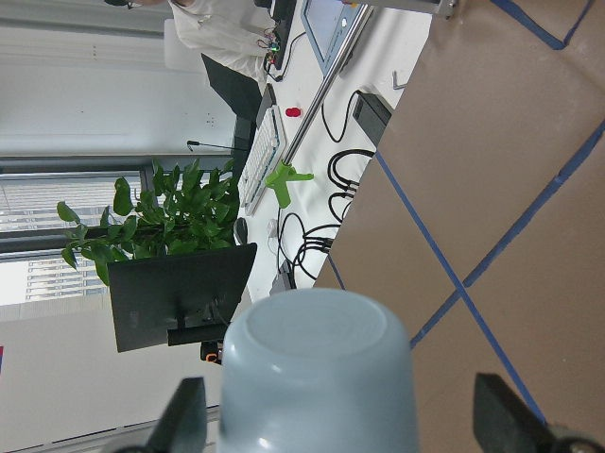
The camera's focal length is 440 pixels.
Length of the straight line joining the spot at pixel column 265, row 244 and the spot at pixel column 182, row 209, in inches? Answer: Around 68.3 inches.
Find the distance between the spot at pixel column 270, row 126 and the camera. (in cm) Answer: Around 118.1 centimetres.
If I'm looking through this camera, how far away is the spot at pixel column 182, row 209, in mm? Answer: Around 2976 millimetres.
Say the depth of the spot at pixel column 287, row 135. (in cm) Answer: Around 113.5 centimetres.
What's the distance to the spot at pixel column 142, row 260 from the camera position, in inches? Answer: Around 35.5 inches.
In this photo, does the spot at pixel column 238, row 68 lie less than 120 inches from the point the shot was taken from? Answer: Yep.
